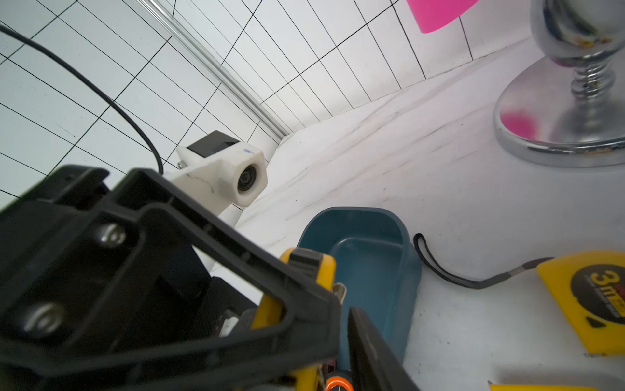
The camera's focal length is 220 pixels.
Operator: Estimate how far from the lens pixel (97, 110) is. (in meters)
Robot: 0.560 m
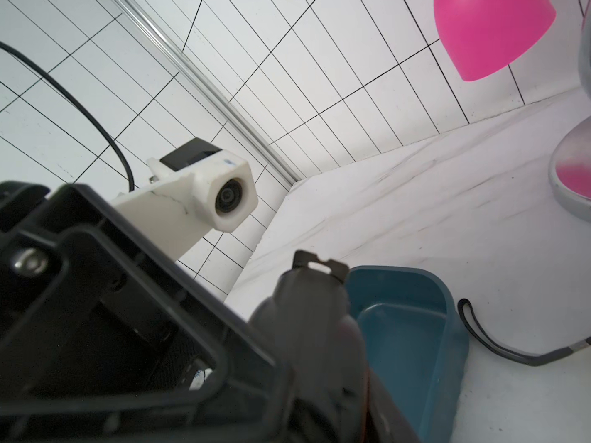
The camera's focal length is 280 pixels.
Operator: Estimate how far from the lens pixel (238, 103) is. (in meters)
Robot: 0.776 m
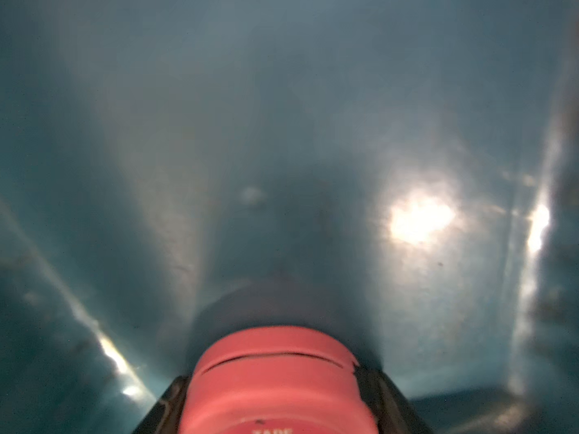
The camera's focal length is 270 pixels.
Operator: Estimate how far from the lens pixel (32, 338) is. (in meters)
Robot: 0.071 m
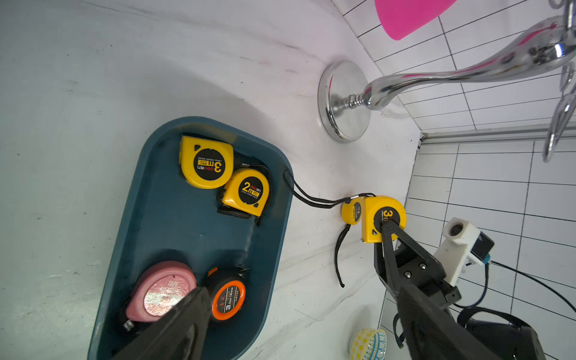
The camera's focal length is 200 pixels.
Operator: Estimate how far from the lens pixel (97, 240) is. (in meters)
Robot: 0.199 m
